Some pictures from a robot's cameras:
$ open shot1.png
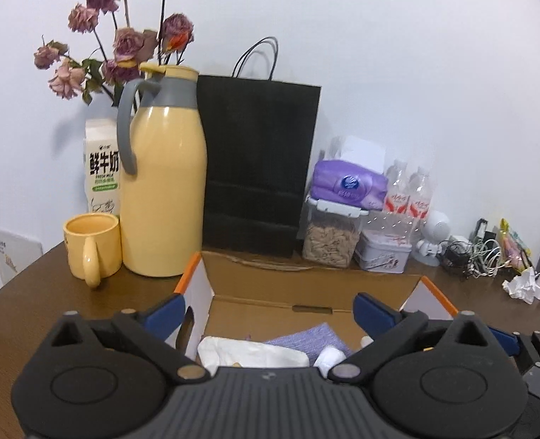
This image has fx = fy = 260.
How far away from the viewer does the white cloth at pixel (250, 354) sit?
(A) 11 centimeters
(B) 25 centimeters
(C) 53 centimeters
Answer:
(B)
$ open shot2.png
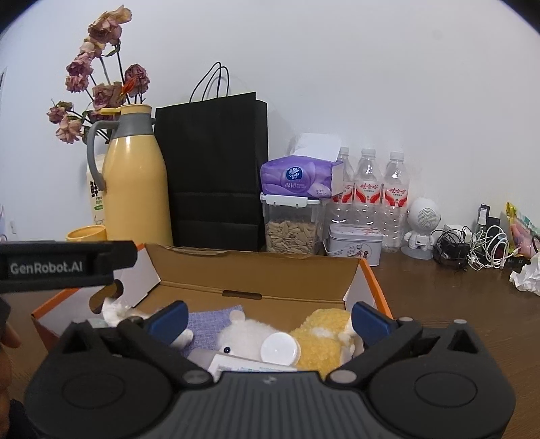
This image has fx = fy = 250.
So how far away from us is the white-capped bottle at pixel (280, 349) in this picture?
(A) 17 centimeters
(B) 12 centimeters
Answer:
(A)
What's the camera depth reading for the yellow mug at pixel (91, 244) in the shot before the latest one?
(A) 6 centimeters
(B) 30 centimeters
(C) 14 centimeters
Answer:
(B)
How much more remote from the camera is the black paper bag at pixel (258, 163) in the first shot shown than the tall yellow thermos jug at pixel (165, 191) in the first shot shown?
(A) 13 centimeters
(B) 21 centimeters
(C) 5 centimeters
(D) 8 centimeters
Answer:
(A)
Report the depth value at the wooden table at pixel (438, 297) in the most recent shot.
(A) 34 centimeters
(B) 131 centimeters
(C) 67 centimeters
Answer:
(A)
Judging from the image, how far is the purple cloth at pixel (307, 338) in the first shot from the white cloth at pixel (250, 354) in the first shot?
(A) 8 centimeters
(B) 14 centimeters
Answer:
(A)
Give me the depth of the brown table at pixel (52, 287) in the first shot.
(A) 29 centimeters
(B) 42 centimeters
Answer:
(A)
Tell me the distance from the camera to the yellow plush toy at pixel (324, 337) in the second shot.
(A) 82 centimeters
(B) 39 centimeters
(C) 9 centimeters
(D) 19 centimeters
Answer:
(D)
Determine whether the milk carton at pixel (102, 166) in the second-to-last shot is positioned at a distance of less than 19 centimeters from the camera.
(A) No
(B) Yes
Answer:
(A)
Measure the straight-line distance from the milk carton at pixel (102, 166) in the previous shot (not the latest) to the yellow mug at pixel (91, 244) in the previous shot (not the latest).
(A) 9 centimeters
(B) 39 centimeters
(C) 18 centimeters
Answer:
(C)
